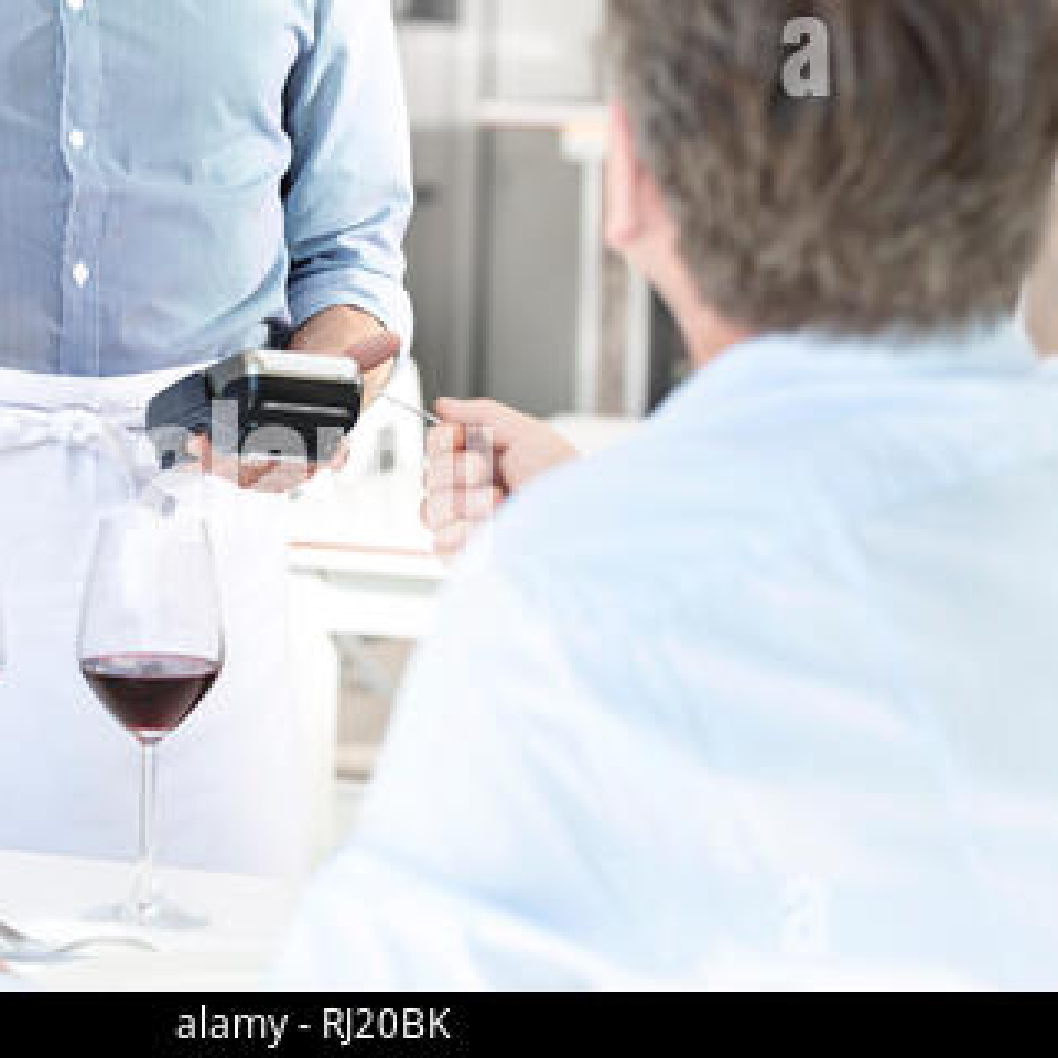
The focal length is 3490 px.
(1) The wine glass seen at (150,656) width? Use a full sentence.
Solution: To fit around the wine glass seen at (150,656), the fingers should spread 0.09 m.
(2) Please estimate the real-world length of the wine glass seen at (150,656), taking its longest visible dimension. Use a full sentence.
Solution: From one end to the other, the wine glass seen at (150,656) is roughly 0.25 m.
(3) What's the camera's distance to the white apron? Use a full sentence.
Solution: Looking through the camera, the white apron is about 2.55 m away.
